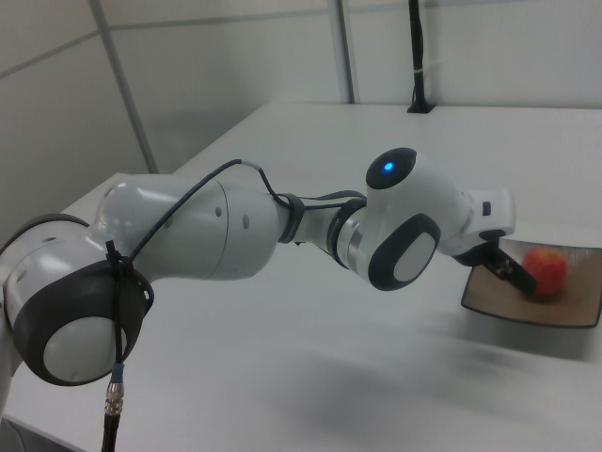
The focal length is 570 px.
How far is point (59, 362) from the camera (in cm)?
47.9
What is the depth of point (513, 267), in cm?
81.0
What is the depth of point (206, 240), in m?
0.562
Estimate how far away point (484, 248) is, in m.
0.807
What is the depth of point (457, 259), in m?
0.830
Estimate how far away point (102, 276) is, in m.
0.502
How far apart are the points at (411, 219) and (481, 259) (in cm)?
17.4
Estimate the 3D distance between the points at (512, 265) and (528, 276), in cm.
3.5
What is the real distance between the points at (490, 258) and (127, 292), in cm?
53.1
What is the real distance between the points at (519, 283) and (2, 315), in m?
0.661
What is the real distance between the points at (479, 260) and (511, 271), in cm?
4.6
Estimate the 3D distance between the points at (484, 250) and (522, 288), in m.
0.086
